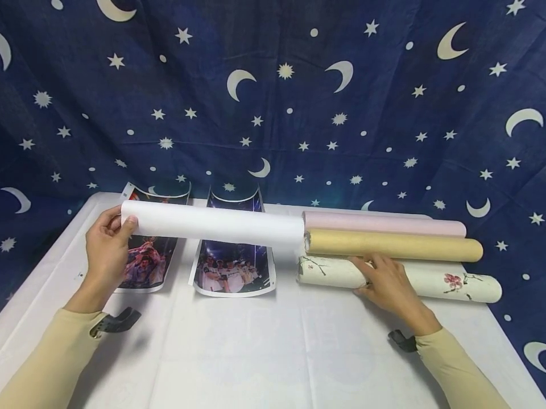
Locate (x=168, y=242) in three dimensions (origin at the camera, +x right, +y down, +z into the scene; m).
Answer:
(-0.239, 0.098, 0.604)

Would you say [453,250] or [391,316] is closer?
[391,316]

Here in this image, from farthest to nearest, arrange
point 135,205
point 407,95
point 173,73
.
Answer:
point 407,95 → point 173,73 → point 135,205

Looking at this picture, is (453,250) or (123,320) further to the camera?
(453,250)

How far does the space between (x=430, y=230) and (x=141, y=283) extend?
0.691m

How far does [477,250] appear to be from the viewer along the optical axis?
2.143 ft

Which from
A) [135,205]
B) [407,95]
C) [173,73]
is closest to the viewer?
[135,205]

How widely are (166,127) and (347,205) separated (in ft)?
1.812

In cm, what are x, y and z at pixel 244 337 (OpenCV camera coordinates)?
(-5.4, 28.2, 50.5)

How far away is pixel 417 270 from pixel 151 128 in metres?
0.702

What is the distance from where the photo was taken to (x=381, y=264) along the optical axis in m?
0.550

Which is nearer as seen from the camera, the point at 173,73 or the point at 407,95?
the point at 173,73

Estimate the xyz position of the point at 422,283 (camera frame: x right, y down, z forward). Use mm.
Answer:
(320, 187, 576)

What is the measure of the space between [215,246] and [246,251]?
75 mm

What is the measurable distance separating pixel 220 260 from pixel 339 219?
31.4 centimetres

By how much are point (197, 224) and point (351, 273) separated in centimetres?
34.3

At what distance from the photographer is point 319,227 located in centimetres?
65.1

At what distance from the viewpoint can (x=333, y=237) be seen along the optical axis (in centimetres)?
63.3

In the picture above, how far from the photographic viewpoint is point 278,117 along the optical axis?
2.038ft

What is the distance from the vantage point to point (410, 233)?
655 mm

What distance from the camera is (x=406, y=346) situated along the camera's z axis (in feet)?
1.556

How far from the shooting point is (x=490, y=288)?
1.903 feet

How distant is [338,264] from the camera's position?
22.30 inches
